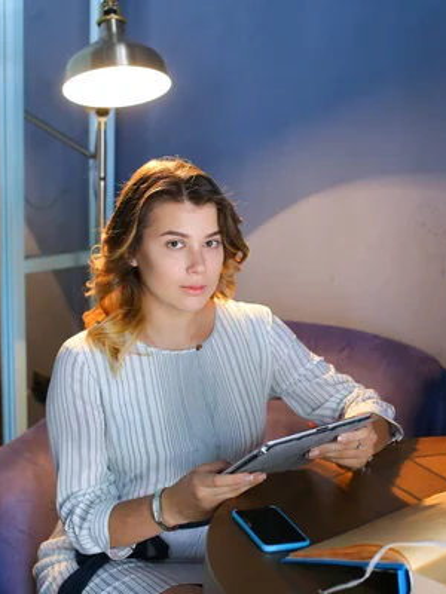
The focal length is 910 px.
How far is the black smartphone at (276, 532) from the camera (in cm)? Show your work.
Opposite edges: (232, 511), (310, 544)
Actual size across the view ~ 10.3 cm
Size in the image = sqrt((310 - 232)**2 + (544 - 511)**2) = 85 px
Depth = focal length * actual size / size in the image = 910 * 10.3 / 85 = 110.3 cm
